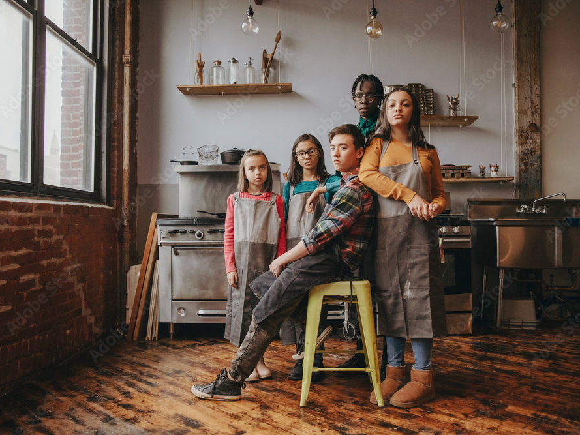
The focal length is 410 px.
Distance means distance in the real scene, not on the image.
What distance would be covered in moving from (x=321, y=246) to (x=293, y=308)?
307 mm

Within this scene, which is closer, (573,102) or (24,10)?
(24,10)

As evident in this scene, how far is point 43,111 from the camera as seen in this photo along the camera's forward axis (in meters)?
2.51

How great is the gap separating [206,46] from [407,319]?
327cm

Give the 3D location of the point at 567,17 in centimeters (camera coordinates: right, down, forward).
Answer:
(266, -192, 391)

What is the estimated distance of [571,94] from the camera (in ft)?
12.8

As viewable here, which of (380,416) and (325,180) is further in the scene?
(325,180)

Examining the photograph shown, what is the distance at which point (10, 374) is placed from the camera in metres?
2.05

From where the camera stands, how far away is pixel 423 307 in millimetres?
1808

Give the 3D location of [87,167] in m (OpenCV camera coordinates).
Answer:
(-1.58, -0.39, 3.21)

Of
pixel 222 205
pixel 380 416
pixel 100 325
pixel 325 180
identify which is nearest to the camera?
pixel 380 416

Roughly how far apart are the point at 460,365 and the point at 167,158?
9.90 ft

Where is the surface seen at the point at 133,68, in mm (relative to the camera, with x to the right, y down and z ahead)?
(-1403, -1339, 3682)

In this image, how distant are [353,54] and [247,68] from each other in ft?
3.36

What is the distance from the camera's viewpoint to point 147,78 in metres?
3.94

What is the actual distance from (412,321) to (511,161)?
278 centimetres

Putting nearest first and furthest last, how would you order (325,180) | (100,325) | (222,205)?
(325,180) → (100,325) → (222,205)

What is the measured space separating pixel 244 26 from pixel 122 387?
9.10 feet

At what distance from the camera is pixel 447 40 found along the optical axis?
3.90 metres

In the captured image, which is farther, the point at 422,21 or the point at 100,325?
the point at 422,21

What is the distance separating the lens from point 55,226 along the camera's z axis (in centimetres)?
245

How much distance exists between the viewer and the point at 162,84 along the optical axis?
396 centimetres

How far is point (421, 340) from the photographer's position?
1.85 m
